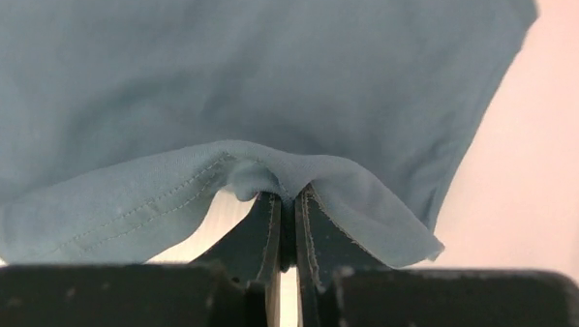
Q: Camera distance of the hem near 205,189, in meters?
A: approximately 0.207 m
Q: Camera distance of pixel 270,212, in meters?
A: approximately 0.110 m
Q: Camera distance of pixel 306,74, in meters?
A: approximately 0.273 m
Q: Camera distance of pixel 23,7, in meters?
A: approximately 0.243 m
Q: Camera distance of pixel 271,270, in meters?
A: approximately 0.074 m
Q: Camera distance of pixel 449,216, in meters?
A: approximately 0.300 m
